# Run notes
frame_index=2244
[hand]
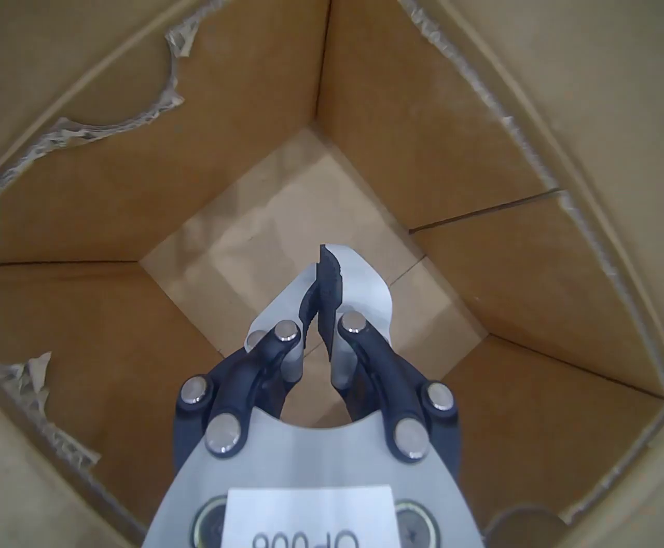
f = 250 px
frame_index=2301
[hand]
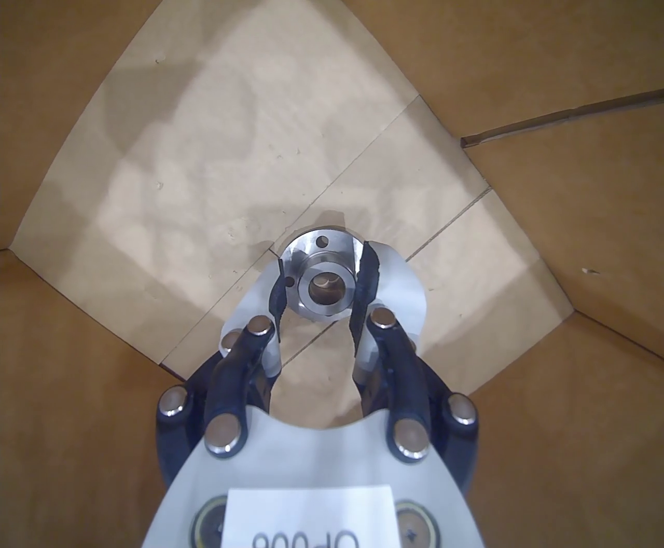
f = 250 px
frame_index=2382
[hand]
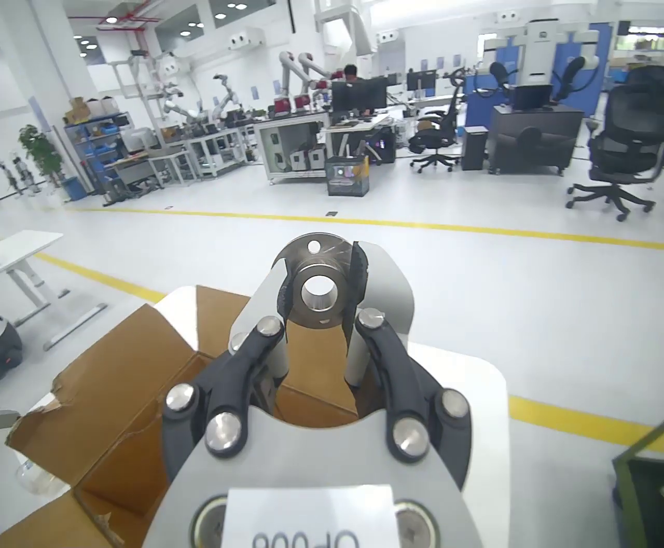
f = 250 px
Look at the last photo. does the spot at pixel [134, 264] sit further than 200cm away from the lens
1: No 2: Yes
2
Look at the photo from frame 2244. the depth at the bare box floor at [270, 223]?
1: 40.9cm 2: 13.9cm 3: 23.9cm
3
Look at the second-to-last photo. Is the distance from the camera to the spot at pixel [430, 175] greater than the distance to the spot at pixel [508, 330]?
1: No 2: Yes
1
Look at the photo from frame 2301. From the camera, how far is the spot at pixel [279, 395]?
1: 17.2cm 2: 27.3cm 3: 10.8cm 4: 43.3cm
1
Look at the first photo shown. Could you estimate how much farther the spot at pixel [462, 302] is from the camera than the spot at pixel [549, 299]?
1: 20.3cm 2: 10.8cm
2
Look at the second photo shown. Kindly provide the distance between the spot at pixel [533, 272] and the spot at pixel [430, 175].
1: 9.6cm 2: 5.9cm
1
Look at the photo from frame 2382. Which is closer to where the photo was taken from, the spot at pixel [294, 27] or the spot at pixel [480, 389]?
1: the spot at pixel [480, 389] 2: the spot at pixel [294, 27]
1
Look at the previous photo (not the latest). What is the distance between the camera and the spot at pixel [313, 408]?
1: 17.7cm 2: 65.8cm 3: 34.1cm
1
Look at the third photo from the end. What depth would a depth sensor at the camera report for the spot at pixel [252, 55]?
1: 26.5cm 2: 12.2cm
2
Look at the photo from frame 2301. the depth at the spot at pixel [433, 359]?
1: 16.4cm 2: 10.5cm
1
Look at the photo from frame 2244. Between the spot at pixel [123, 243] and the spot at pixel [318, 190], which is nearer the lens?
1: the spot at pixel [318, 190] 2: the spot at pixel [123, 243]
2
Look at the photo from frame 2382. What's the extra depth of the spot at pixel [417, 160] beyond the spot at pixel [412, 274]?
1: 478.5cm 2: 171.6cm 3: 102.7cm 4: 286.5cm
2
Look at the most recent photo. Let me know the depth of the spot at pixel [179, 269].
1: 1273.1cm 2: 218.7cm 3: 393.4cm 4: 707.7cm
2
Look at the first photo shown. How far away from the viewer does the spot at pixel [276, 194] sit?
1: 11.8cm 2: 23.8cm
2
